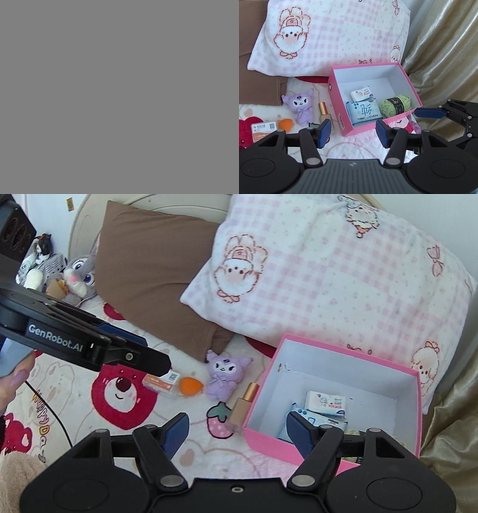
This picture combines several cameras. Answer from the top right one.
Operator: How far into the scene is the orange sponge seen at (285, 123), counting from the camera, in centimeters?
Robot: approximately 35.2 cm
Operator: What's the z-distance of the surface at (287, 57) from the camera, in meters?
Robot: approximately 0.329 m
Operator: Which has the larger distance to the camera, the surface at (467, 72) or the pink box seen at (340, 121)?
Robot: the surface at (467, 72)
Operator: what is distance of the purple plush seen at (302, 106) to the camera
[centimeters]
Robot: approximately 38.8 cm
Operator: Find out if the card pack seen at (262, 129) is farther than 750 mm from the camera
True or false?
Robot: false
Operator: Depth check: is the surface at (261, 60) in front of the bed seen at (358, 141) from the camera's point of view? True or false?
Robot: true
